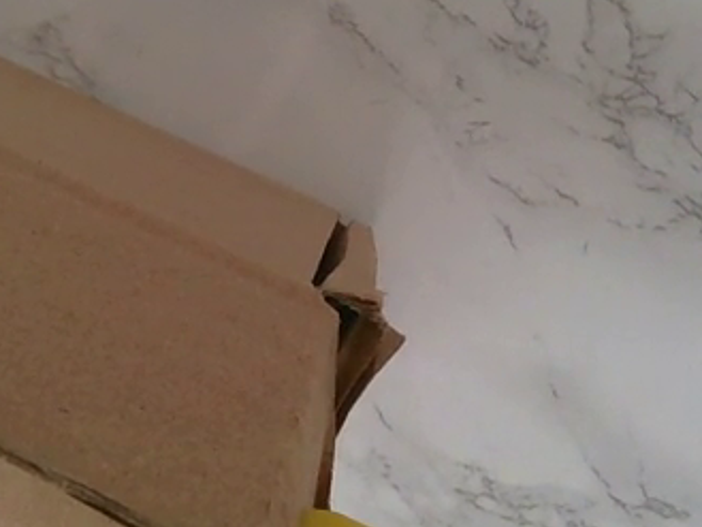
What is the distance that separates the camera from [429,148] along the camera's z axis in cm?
26.9

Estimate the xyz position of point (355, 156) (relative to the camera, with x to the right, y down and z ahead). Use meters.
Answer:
(0.001, -0.034, 0.269)

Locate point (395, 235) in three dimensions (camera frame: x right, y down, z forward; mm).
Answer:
(14, -9, 269)

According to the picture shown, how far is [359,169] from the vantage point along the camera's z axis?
269 mm

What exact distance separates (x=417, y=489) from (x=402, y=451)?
0.51 inches

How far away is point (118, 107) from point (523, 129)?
5.13 inches

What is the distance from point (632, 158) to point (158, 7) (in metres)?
0.159

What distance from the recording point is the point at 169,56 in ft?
0.875

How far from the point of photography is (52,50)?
26.6 centimetres

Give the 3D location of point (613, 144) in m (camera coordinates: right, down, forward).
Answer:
(0.082, -0.038, 0.271)

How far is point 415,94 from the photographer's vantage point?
26.9 centimetres

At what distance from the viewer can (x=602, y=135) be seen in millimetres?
271

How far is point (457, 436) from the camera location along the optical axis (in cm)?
27.1

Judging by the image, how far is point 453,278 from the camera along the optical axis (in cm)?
27.0

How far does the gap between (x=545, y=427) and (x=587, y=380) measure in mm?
20

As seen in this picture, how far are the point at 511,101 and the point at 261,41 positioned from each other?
3.22 inches

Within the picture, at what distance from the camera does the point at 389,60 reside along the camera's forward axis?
0.881 feet

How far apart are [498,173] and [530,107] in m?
0.023
